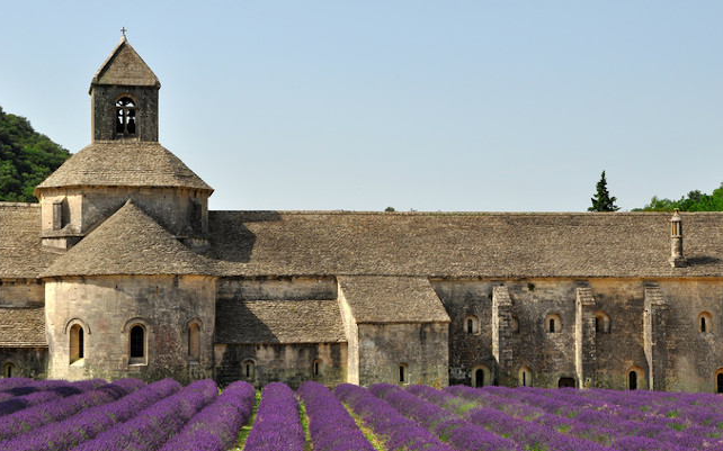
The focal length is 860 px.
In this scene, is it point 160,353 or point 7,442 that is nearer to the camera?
point 7,442

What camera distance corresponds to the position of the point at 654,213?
44916 millimetres

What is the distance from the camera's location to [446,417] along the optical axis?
69.6 feet

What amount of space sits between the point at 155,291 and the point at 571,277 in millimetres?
18448

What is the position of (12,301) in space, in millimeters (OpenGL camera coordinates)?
(-14503, -3184, -35471)

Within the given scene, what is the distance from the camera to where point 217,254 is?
125ft

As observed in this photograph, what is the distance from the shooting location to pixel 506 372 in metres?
37.9

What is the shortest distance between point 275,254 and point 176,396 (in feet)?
48.0

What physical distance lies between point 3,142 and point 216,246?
155 ft

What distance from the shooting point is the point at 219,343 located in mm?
34996

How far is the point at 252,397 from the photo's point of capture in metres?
28.3

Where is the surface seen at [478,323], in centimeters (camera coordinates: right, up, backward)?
(524, -441, -3895)

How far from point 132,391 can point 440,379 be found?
13.6 m

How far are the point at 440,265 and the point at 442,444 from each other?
901 inches

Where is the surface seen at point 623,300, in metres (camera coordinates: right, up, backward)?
(11.99, -3.46, -39.86)

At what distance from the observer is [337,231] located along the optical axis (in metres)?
40.9

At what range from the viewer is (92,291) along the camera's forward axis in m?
32.9

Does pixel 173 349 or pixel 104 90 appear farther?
pixel 104 90

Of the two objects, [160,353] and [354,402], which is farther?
[160,353]

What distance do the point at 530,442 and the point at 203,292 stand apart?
19.7 meters

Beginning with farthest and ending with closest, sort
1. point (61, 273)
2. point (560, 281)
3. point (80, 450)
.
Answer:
point (560, 281), point (61, 273), point (80, 450)

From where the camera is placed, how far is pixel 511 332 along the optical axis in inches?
1505

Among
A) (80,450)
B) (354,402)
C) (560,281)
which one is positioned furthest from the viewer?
(560,281)
